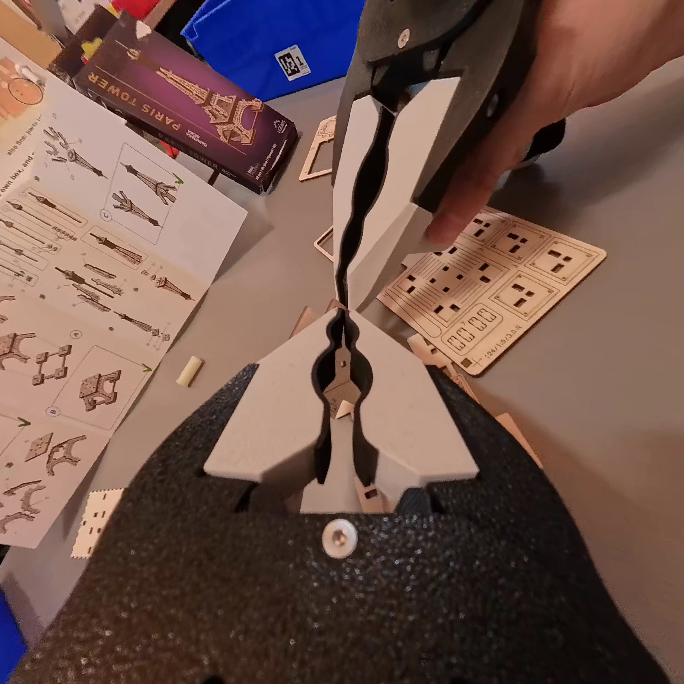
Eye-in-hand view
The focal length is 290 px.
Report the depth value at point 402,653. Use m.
Approximately 0.039 m
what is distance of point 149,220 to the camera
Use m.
Approximately 0.266 m
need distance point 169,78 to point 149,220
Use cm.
Approximately 15.3 cm
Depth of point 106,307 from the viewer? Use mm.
Approximately 263 mm
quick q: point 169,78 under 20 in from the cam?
Yes
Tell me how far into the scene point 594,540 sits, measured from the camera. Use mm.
Approximately 108 mm
